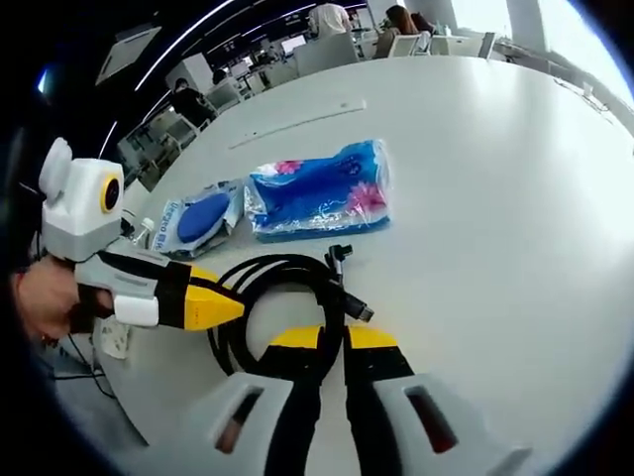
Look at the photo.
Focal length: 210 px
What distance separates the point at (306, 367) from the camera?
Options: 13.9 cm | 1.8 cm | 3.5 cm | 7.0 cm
7.0 cm
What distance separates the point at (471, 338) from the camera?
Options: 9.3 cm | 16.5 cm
9.3 cm
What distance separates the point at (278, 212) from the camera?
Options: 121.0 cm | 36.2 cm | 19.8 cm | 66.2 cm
19.8 cm
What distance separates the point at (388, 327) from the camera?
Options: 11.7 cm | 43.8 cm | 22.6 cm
11.7 cm
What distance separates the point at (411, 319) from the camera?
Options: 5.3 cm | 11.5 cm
11.5 cm
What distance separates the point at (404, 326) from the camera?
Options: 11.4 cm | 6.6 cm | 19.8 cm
11.4 cm
